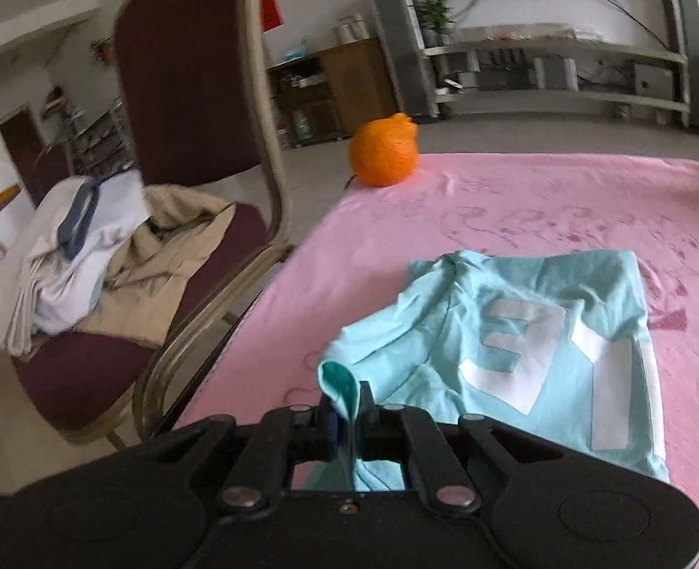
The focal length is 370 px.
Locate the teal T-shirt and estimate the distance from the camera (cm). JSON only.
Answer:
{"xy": [514, 348], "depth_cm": 20.9}

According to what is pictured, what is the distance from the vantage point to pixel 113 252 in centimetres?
31.3

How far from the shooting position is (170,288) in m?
0.315

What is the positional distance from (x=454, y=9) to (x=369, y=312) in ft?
7.518

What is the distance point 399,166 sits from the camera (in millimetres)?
460

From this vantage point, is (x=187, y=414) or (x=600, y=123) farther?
(x=600, y=123)

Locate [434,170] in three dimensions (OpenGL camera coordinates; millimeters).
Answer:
(120, 163, -492)

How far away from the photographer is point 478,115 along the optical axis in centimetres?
204.9

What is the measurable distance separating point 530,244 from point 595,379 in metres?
0.157

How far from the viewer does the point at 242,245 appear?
40.3 centimetres

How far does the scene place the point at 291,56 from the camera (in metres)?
2.265

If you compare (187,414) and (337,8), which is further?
(337,8)

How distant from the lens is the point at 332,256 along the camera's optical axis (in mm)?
378

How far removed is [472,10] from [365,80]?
83.0 cm

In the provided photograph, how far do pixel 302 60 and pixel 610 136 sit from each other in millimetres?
1868

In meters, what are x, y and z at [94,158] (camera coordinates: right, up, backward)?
(-2.682, 1.363, -3.003)

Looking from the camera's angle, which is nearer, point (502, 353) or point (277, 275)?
point (502, 353)

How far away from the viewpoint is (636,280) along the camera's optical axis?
8.30 inches
